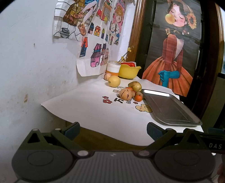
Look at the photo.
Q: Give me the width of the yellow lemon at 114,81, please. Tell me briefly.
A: Measured across, the yellow lemon at 114,81 comes to 59 mm.
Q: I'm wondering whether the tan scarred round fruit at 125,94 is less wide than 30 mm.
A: no
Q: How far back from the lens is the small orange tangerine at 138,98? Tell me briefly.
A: From the viewpoint of this photo, the small orange tangerine at 138,98 is 377 mm away.
